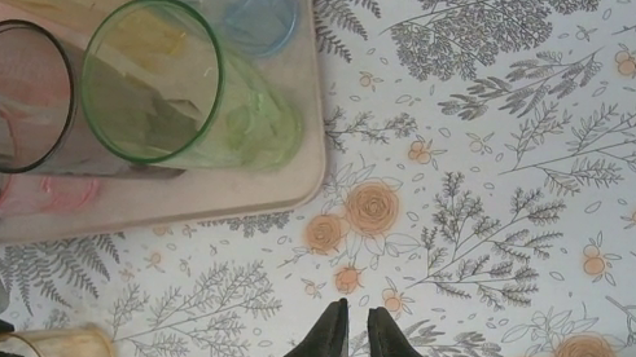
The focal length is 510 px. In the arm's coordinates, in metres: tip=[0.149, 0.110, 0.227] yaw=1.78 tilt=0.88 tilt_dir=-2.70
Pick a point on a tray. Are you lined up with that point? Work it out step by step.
Tray: at (201, 195)
Spot straight below the gripper: (445, 272)
Offset right in the image ~ -0.191 m
Offset up in the image ~ 0.058 m
Image right, in the arm's axes = (cos(yaw), sin(yaw)) = (cos(1.78), sin(1.78)) = (-0.208, 0.978)
Image up, in the arm's axes = (-sin(yaw), cos(yaw)) = (-0.978, -0.208)
Move = offset right * image right + offset up * image up = -0.191 * (-0.208, 0.978) + 0.058 * (-0.978, -0.208) = (-0.017, -0.199) m
Target = tip + move = (0.149, 0.110) + (-0.017, -0.199) = (0.132, -0.089) m
Length of the move = sqrt((-0.017)**2 + (-0.199)**2) = 0.200 m
Lined up (within 0.02 m)? 0.200 >= 0.02, so no
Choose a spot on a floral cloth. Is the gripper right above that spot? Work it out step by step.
Floral cloth: at (549, 186)
Spot straight below the gripper: (445, 272)
Offset right in the image ~ 0.070 m
Offset up in the image ~ 0.059 m
Image right, in the arm's axes = (cos(yaw), sin(yaw)) = (cos(1.78), sin(1.78)) = (-0.208, 0.978)
Image up, in the arm's axes = (-sin(yaw), cos(yaw)) = (-0.978, -0.208)
Move = offset right * image right + offset up * image up = 0.070 * (-0.208, 0.978) + 0.059 * (-0.978, -0.208) = (-0.072, 0.056) m
Target = tip + move = (0.149, 0.110) + (-0.072, 0.056) = (0.077, 0.166) m
Length of the move = sqrt((-0.072)**2 + 0.056**2) = 0.091 m
Lined up (within 0.02 m)? 0.091 >= 0.02, so no
